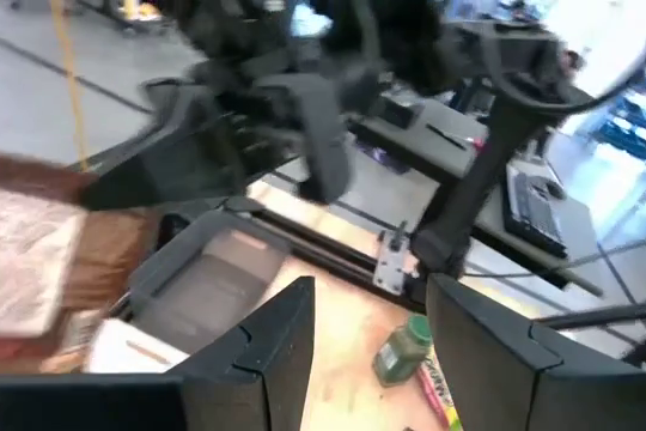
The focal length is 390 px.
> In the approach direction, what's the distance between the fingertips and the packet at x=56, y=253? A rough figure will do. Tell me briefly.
About 7 centimetres.
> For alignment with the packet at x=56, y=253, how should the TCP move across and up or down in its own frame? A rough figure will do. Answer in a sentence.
Move 14 centimetres left and 2 centimetres down.
